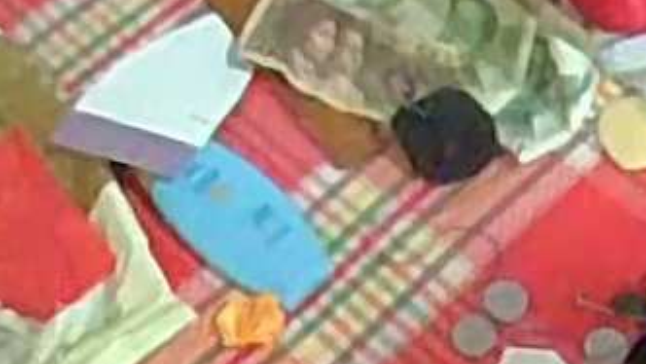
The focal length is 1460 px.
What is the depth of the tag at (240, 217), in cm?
62.0
